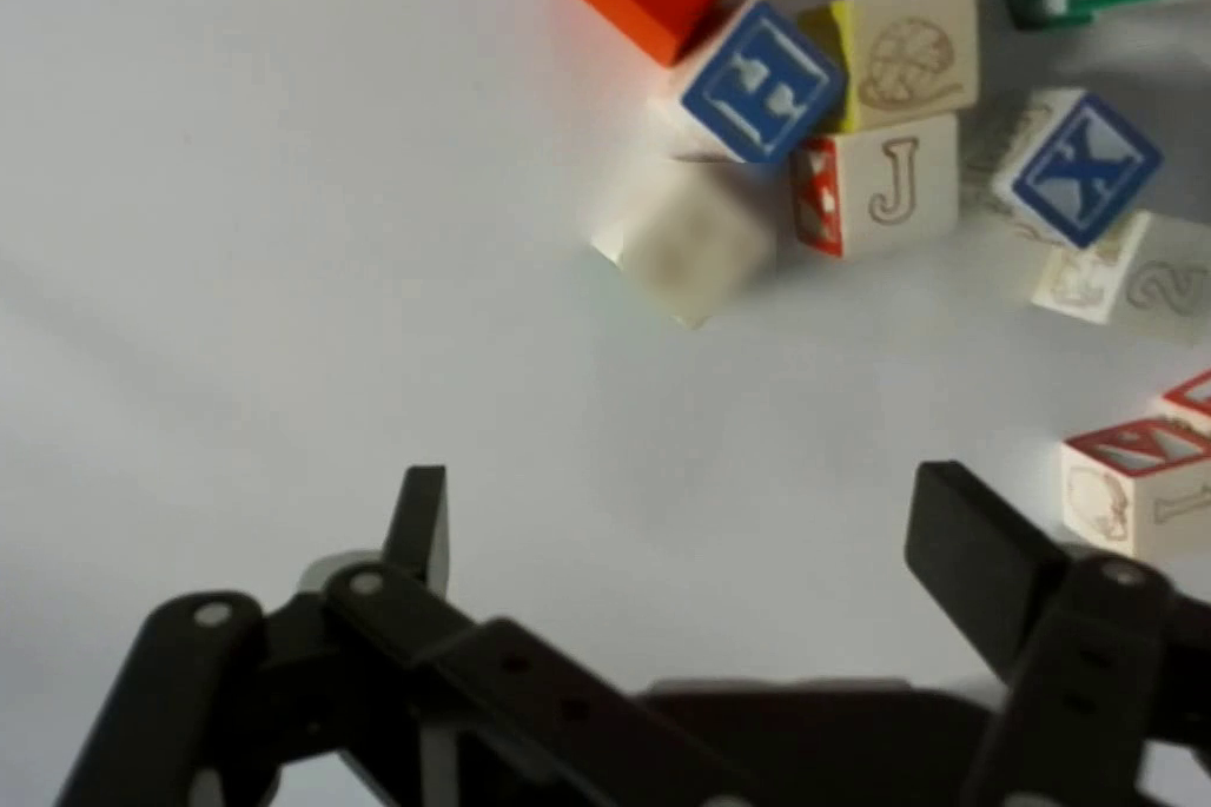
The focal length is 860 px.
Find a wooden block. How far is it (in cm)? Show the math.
Location: (873, 178)
Edges: (869, 132), (889, 247)
Size in the image = √((889 - 869)² + (247 - 132)²) = 117 px
True size ≈ 2.9 cm
Distance from the camera = focal length × true size / size in the image = 860 × 2.9 / 117 = 21.3 cm
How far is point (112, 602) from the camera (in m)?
0.263
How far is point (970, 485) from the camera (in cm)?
14.2
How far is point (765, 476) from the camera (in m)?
0.270
